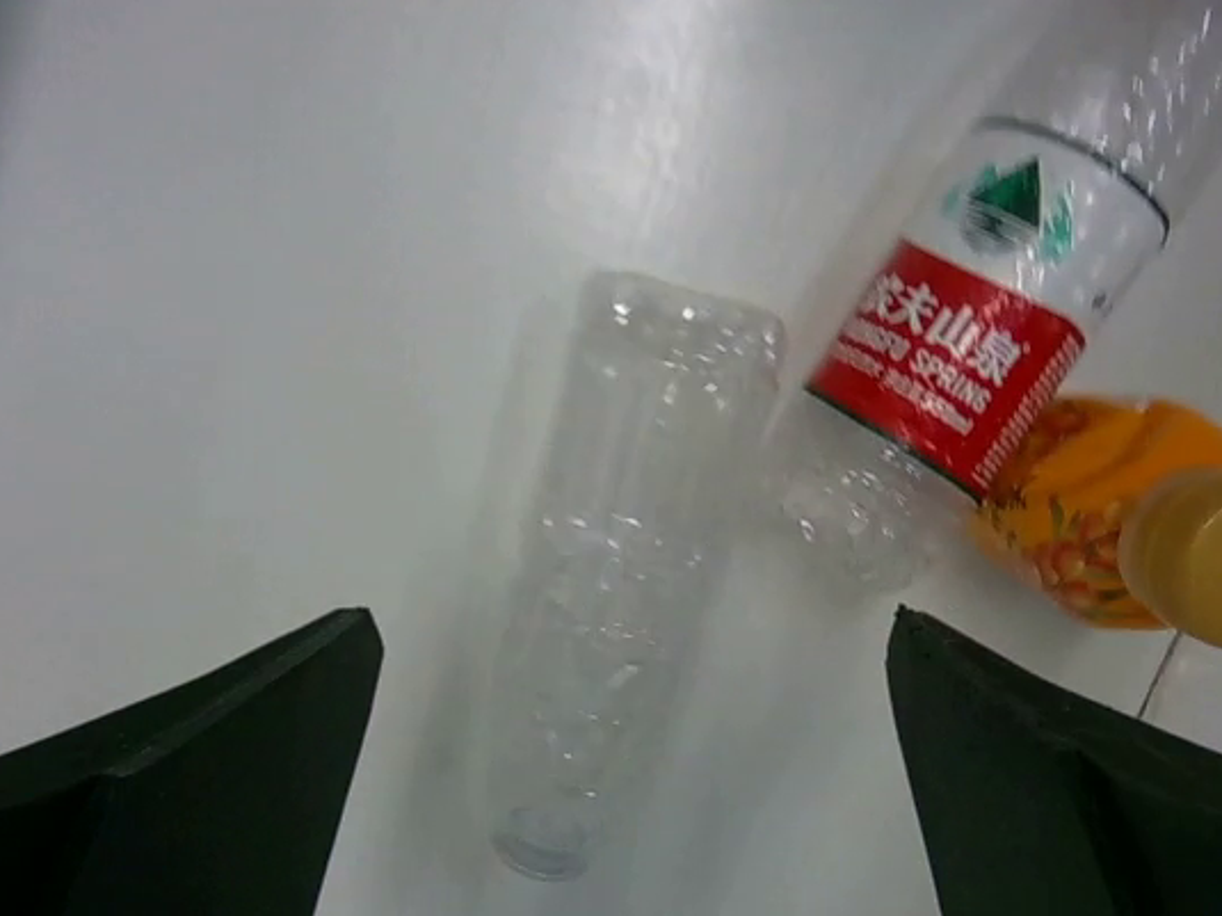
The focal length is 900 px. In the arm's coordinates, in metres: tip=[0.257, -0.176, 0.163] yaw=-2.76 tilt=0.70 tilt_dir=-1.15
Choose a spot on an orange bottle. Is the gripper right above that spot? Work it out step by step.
Orange bottle: pixel (1136, 512)
Where the gripper would land: (658, 495)
Gap right in the image ≈ 0.117 m
Gap up in the image ≈ 0.007 m
Image right, in the arm's axes = (cos(yaw), sin(yaw)) = (cos(-2.76), sin(-2.76)) = (-0.928, -0.372)
Image up, in the arm's axes = (-sin(yaw), cos(yaw)) = (0.372, -0.928)
Move = gap right · image right + gap up · image up = 0.117 · (-0.928, -0.372) + 0.007 · (0.372, -0.928) = (-0.106, -0.050) m
New position = tip + move = (0.257, -0.176) + (-0.106, -0.050) = (0.151, -0.226) m
Length of the move = √((-0.106)² + (-0.050)²) = 0.117 m
Lined up (within 0.02 m)? 0.117 ≥ 0.02, so no
